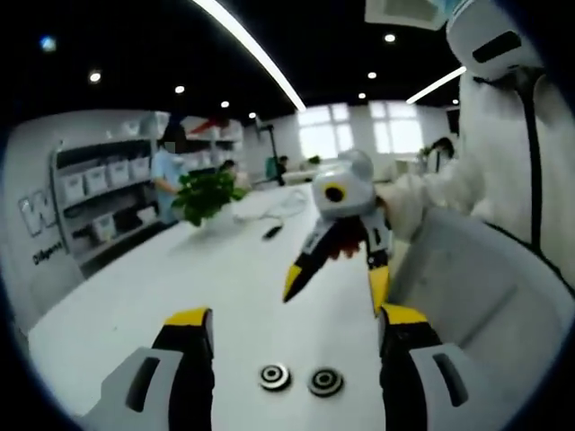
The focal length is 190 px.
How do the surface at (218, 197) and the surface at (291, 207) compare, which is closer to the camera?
surface at (218, 197)
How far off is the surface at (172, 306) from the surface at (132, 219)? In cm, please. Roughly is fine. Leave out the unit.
222
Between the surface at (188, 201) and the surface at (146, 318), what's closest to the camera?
surface at (146, 318)
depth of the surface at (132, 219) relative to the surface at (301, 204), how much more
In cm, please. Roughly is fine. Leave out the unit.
67
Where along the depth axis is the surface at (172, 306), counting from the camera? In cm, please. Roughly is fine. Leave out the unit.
36
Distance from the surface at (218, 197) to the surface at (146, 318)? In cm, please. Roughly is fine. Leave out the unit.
55
